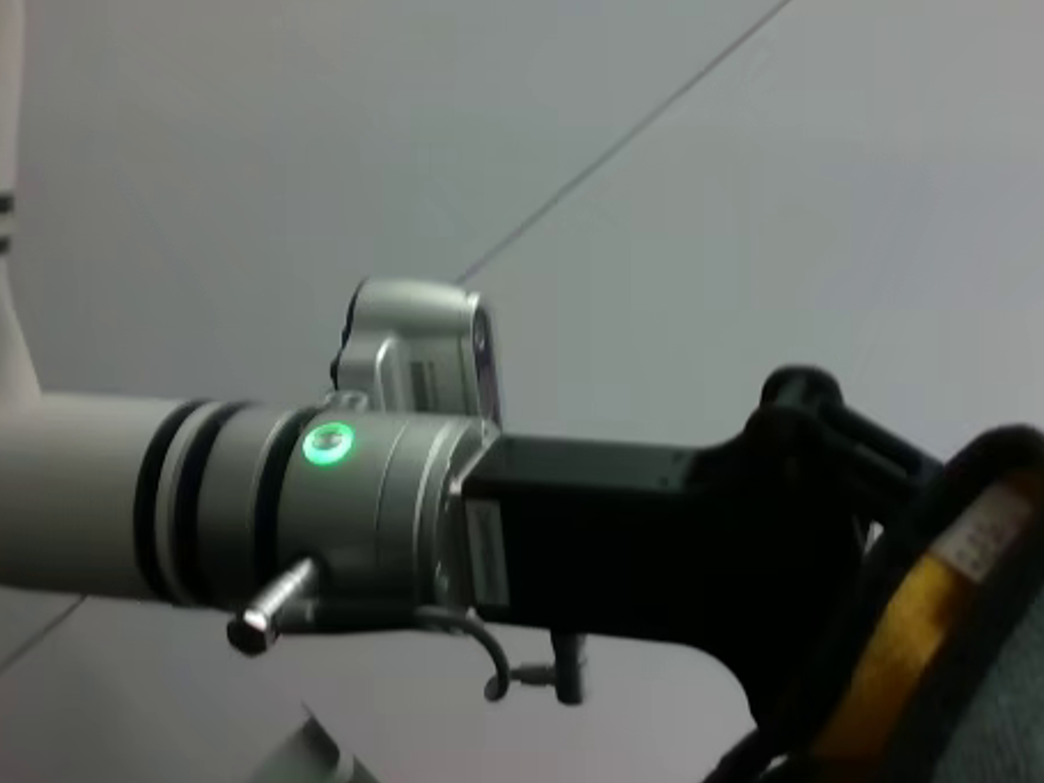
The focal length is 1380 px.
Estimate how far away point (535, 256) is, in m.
0.740
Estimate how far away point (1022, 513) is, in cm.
26.0
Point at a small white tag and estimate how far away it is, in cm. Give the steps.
Position in the image: (987, 524)
Opposite edges: (954, 566), (1012, 490)
Size in the image = √((1012 - 954)² + (566 - 490)²) = 96 px
Real size ≈ 1.9 cm
Distance = focal length · real size / size in the image = 1380 · 1.9 / 96 = 27.3 cm
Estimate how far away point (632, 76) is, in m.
0.756
